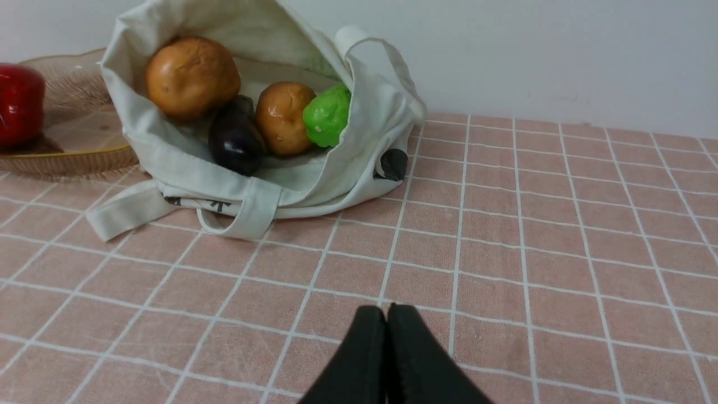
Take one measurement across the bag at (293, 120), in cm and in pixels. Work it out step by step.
Actual span: about 27.0 cm
Edge pixels: (120, 120), (424, 120)
Apparent span = 424 - 120 = 304 px
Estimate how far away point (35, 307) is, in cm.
32.0
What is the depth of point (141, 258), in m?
0.36
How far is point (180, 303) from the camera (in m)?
0.33
